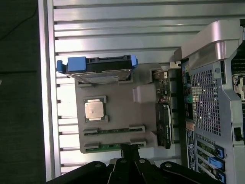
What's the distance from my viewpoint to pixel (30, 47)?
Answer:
123.8 centimetres
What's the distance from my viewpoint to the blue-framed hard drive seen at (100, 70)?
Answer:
22.5 centimetres
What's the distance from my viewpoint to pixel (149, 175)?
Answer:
8.8 centimetres
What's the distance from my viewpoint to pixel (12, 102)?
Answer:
122.0 centimetres
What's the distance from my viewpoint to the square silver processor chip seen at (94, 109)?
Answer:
35.6 centimetres
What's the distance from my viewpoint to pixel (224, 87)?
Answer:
23.2 centimetres
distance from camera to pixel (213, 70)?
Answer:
23.3 centimetres
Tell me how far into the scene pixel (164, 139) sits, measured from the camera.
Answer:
31.2 centimetres
